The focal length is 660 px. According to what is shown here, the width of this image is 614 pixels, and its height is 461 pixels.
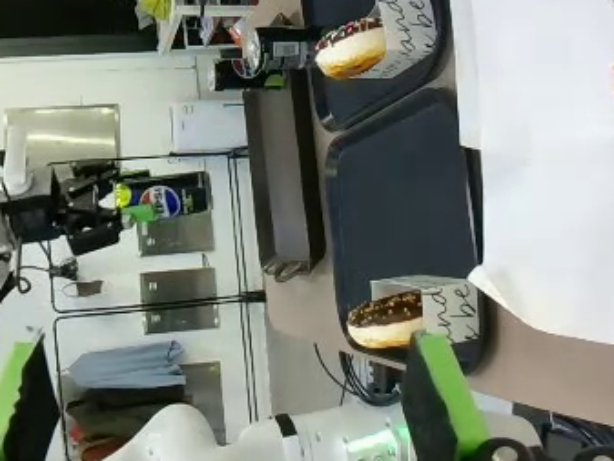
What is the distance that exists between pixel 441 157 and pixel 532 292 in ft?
0.650

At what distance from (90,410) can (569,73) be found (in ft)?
10.639

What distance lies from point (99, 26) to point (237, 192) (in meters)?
1.316

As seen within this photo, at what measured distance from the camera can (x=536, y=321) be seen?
434 mm

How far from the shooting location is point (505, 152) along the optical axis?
1.527 ft

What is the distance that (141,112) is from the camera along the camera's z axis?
371.3 centimetres

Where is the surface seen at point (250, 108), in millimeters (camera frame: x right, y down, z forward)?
(-105, -229, 1223)

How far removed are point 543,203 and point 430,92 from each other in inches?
8.38

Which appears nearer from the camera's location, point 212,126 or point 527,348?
point 527,348

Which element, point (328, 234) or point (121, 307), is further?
point (121, 307)

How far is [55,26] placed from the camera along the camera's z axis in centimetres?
357.3

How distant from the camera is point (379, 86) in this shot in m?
0.709

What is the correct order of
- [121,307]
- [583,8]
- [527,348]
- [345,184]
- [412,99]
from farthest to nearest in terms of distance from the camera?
[121,307] → [345,184] → [412,99] → [527,348] → [583,8]

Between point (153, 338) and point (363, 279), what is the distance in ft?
9.451

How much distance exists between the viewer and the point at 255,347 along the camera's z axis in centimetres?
368.2

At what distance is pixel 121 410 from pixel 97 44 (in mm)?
2107

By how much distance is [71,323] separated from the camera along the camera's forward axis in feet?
10.965

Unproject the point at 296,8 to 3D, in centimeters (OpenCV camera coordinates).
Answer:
(-1.1, -32.7, 93.8)

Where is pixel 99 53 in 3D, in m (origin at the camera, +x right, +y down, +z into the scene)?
(-1.213, -1.037, 3.644)

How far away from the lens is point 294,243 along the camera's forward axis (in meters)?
1.046

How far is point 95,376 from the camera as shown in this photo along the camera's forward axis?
320.5 centimetres

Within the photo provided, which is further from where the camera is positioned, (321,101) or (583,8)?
(321,101)

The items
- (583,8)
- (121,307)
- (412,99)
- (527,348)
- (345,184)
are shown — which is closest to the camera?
(583,8)
